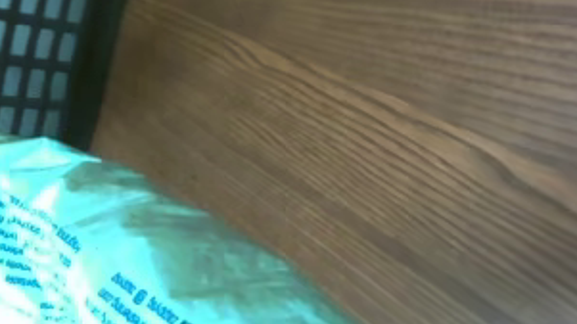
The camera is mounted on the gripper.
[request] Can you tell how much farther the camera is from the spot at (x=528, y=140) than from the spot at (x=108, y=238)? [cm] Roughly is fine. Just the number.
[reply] 24
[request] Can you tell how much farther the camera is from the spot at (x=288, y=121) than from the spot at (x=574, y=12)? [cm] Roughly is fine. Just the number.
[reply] 12
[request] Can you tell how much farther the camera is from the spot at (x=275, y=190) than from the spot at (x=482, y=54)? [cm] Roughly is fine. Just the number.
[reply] 9
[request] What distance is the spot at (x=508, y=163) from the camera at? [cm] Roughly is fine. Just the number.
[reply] 32
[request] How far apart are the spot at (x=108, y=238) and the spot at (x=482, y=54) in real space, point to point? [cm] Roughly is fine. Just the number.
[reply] 29
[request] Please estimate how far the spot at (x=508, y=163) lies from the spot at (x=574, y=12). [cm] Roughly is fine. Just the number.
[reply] 8
